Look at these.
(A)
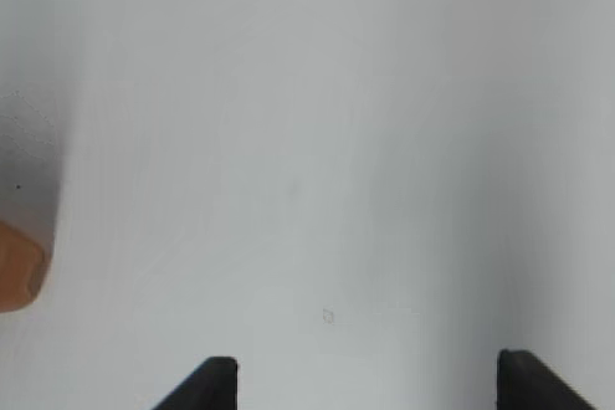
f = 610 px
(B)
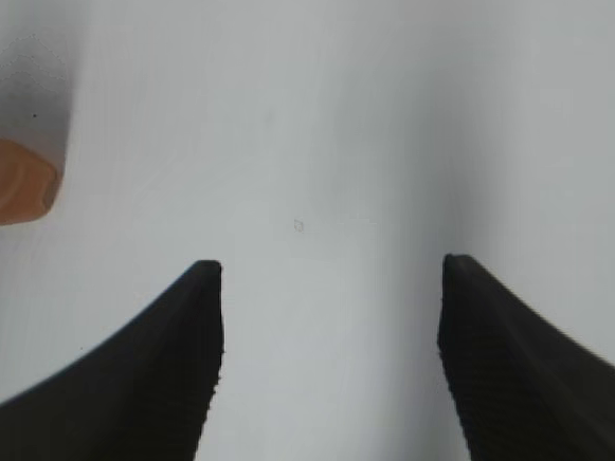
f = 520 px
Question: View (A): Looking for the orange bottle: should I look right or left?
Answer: left

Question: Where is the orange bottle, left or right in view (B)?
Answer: left

